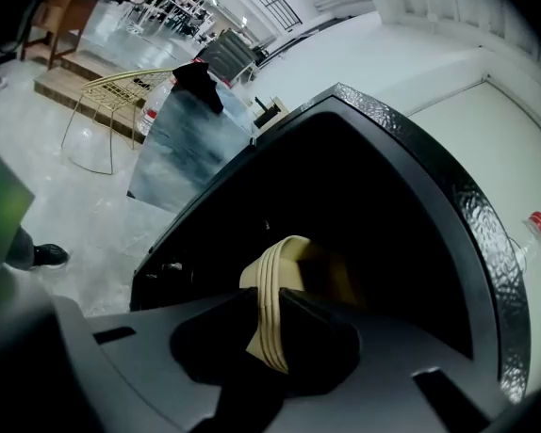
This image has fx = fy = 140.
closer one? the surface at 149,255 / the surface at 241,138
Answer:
surface at 149,255
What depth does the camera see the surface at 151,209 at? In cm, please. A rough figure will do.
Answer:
81
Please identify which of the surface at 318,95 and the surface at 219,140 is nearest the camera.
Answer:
surface at 318,95
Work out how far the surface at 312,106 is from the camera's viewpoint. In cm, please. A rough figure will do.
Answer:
11
